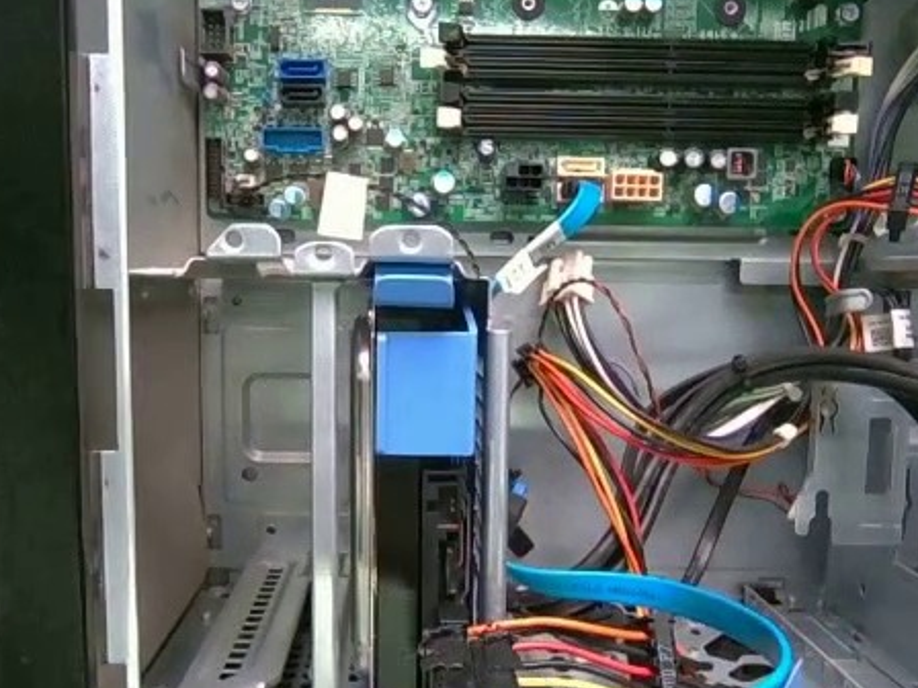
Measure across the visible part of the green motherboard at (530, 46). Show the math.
Real span ~ 23.7 cm
Endpoints: (201, 46), (853, 46)
Span in pixels = 853 - 201 = 652 px
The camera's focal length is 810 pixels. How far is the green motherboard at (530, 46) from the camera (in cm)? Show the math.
Distance from the camera = focal length * real span / span in pixels = 810 * 23.7 / 652 = 29.4 cm
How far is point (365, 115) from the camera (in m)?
0.30
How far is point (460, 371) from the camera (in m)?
0.17
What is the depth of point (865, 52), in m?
0.29
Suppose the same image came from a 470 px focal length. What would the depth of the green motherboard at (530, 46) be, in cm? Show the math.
Distance from the camera = focal length * real span / span in pixels = 470 * 23.7 / 652 = 17.1 cm
